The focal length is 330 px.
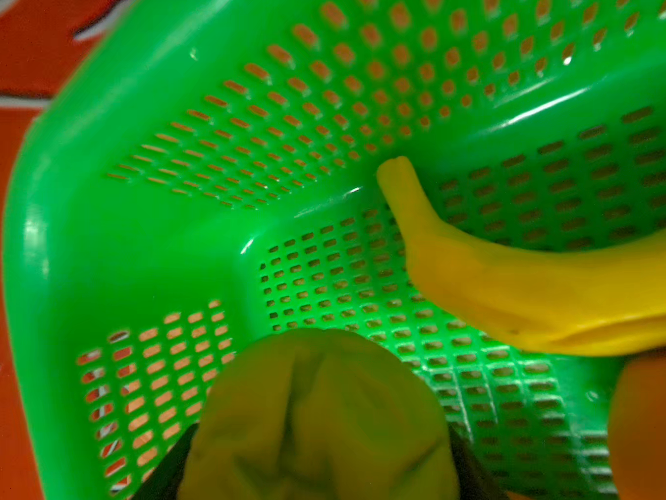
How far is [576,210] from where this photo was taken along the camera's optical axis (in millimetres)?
119

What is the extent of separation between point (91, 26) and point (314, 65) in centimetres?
25.0

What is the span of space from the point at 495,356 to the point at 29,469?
35.1 centimetres

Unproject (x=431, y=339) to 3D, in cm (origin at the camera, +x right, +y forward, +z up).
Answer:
(4.3, 14.6, -3.6)

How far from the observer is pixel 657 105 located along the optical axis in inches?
4.19

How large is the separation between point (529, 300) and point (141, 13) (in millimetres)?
120

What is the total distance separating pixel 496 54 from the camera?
0.322 feet

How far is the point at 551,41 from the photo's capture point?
0.098 m

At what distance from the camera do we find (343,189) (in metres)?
0.151

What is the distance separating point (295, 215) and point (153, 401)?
0.105m

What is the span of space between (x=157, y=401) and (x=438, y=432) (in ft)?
0.439

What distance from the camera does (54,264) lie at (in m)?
0.118

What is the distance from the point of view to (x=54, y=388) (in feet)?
0.402

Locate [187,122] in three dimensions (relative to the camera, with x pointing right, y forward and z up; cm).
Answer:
(-4.2, 9.3, 3.4)

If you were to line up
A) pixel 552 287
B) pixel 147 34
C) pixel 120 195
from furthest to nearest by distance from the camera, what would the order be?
pixel 120 195 → pixel 552 287 → pixel 147 34

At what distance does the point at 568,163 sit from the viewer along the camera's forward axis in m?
0.118

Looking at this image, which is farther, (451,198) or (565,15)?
(451,198)

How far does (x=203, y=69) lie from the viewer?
0.258 feet

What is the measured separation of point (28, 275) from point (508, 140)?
0.183 m

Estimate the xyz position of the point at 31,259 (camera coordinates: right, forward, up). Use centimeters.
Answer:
(-11.0, 11.5, -0.3)

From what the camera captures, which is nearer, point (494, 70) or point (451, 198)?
point (494, 70)

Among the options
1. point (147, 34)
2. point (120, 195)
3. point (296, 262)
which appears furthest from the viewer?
point (296, 262)

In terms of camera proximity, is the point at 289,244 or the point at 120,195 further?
the point at 289,244
